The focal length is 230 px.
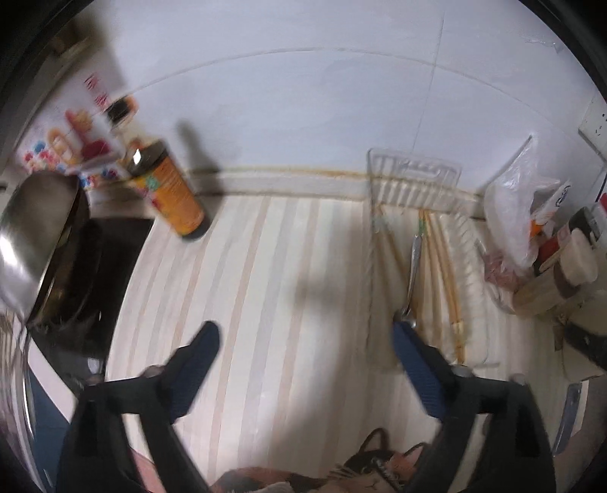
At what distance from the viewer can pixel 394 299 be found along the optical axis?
11.26 inches

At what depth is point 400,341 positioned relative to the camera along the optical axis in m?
0.10

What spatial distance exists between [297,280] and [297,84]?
0.25m

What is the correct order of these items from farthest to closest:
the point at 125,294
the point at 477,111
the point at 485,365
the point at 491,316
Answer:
the point at 125,294, the point at 491,316, the point at 485,365, the point at 477,111

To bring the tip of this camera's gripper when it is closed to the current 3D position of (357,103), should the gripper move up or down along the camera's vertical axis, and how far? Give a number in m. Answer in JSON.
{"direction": "up", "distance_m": 0.213}

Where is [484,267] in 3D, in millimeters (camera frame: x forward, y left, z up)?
(289, -287, -16)

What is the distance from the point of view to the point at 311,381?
0.25 m

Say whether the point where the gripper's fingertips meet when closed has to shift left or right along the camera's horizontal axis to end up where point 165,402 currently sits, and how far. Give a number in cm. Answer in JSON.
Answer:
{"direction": "left", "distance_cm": 4.6}

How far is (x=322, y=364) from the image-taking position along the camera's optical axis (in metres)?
0.26

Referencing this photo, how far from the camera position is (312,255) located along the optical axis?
1.063ft

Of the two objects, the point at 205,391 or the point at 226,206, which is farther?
the point at 226,206

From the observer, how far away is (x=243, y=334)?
0.28 meters

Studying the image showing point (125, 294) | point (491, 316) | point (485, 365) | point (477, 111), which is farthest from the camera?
point (125, 294)

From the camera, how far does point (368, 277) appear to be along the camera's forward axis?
0.995ft

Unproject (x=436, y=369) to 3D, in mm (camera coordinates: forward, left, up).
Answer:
(68, -48, -41)

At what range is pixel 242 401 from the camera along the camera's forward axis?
0.24 meters

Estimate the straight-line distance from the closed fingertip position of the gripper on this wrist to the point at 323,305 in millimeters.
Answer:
165

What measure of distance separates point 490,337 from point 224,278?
0.40 meters

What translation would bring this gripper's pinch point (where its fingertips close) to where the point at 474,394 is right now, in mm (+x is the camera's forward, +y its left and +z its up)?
(-79, -56, -11)

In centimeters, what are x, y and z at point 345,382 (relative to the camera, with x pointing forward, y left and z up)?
(24.6, -4.9, -14.8)

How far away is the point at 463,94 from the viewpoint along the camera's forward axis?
0.17 m

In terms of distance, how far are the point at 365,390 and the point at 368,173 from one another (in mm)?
296

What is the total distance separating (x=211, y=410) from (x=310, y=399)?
13.0 centimetres

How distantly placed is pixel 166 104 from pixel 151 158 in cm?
10.3

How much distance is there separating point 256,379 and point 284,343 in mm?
59

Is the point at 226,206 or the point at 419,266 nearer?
the point at 419,266

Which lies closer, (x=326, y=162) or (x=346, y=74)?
(x=346, y=74)
